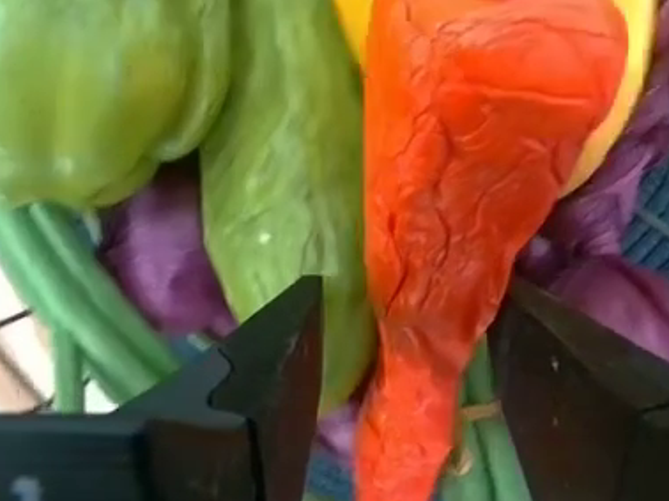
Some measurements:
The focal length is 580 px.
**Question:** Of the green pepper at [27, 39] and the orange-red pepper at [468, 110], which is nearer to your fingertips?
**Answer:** orange-red pepper

